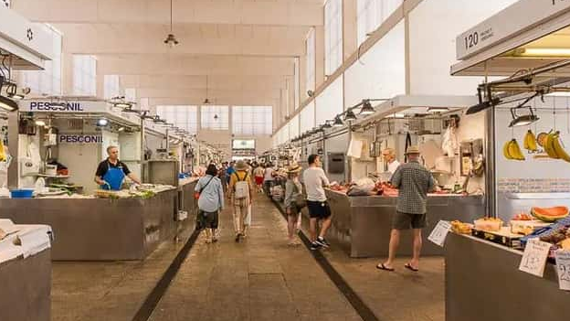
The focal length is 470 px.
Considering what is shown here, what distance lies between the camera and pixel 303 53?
763 inches

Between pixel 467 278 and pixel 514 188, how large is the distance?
4.59m

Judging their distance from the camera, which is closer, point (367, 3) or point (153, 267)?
point (153, 267)

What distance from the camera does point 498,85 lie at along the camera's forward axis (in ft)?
14.1

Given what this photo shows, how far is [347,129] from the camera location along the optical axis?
35.7 ft

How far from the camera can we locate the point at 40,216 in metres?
6.98

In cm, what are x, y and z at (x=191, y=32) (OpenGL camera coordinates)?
(-332, 454, -1660)

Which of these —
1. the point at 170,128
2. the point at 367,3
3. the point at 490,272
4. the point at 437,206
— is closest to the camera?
the point at 490,272

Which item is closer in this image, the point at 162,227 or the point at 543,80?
the point at 543,80

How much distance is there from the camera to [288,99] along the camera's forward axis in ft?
85.2

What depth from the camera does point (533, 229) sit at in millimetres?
3474

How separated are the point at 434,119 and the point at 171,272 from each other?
5.82m

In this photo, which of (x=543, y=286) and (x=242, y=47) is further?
(x=242, y=47)

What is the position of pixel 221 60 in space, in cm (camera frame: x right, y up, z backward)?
(-286, 449, -2114)

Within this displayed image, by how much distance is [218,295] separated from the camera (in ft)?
18.0

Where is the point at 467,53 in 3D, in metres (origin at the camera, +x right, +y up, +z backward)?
(1.52, 0.89, -3.99)

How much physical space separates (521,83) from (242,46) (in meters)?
12.5

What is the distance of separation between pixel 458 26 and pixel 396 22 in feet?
3.64

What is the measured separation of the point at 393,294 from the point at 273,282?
154 centimetres

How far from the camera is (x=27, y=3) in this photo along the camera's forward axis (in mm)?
12301

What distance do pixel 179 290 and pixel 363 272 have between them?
8.36ft

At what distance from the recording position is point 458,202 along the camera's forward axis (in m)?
7.71

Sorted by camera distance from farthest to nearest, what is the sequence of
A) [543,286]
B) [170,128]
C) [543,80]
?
[170,128], [543,80], [543,286]
